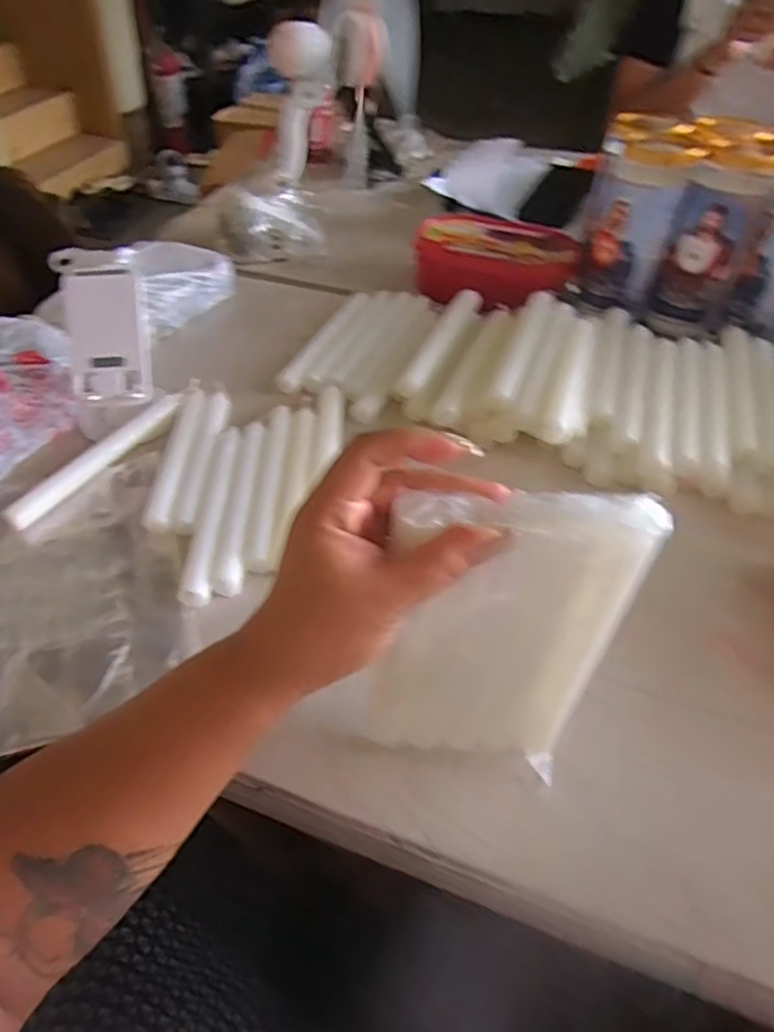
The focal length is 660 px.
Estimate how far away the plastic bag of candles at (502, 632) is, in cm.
34.5
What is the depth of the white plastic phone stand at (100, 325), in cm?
59.1
